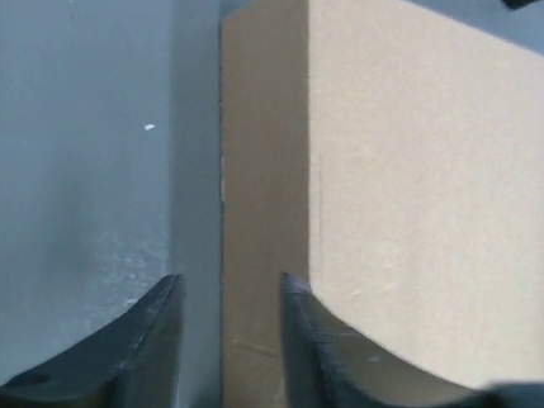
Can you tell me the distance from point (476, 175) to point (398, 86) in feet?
0.220

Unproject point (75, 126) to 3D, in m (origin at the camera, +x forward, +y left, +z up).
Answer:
(0.187, 0.077, 0.030)

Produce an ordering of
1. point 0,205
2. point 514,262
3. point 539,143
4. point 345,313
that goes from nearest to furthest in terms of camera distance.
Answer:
point 0,205, point 345,313, point 514,262, point 539,143

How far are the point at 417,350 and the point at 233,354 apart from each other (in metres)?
0.079

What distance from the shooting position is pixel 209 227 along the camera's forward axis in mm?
224

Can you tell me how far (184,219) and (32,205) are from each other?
0.064 metres

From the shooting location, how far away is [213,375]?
22.1 cm

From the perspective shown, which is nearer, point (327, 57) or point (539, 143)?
point (327, 57)

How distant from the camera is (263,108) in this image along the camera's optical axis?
0.672 feet

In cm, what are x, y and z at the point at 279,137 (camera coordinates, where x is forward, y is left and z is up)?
(19.6, -0.3, 2.6)

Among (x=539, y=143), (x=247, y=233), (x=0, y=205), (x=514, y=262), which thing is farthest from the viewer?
(x=539, y=143)

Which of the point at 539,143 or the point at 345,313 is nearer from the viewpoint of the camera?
the point at 345,313

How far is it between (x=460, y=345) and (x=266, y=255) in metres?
0.106

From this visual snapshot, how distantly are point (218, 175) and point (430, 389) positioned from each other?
0.194 metres

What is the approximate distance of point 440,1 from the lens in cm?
34.5

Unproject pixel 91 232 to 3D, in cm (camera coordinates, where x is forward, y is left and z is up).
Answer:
(19.0, 7.1, -1.1)

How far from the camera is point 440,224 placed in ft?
0.752

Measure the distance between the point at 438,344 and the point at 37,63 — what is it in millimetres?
203

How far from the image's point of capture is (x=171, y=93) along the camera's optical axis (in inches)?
8.46

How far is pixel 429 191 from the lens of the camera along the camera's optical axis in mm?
224

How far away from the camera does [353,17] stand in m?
0.200

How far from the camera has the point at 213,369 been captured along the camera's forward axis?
221 mm
